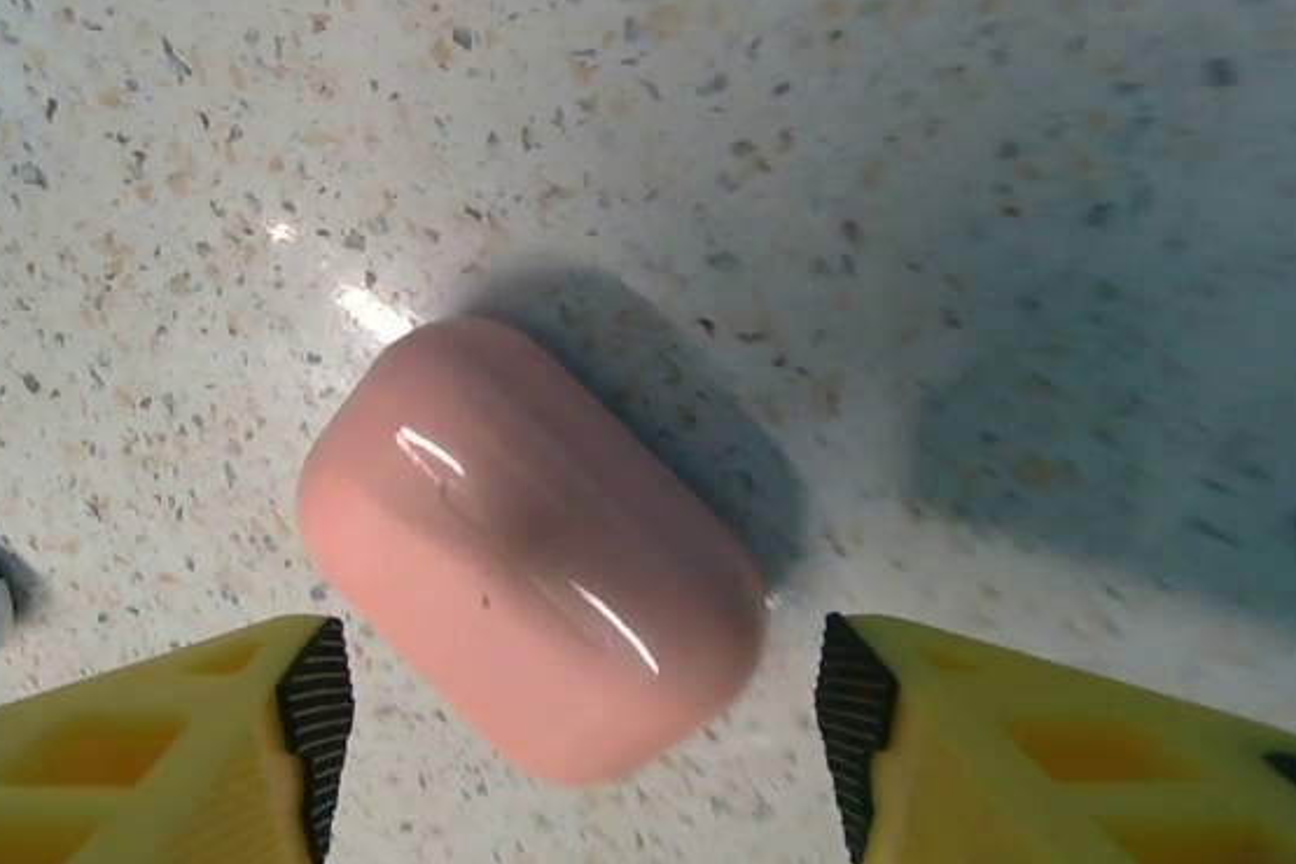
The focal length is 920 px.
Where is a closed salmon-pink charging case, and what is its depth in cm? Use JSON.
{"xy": [531, 545], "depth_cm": 10.4}
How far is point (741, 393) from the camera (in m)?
0.113
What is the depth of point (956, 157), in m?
0.098
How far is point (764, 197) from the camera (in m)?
0.106
